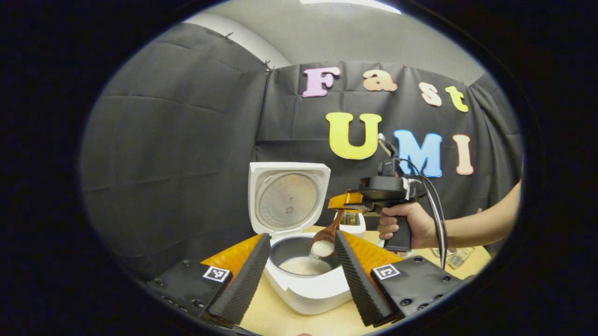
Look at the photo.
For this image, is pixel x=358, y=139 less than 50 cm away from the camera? no
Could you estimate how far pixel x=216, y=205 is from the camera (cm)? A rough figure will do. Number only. 77
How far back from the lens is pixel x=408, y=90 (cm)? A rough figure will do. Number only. 72
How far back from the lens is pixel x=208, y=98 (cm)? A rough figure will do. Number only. 66
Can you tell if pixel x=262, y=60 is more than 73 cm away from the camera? yes
